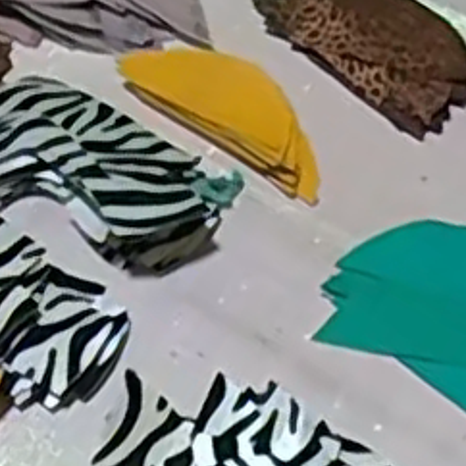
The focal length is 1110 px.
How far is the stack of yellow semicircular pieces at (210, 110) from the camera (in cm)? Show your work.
Endpoints: (119, 57), (319, 188)
Actual size: about 14.1 cm
Apparent size = sqrt((319 - 119)^2 + (188 - 57)^2) = 239 px
Distance = focal length * actual size / apparent size = 1110 * 14.1 / 239 = 65.5 cm
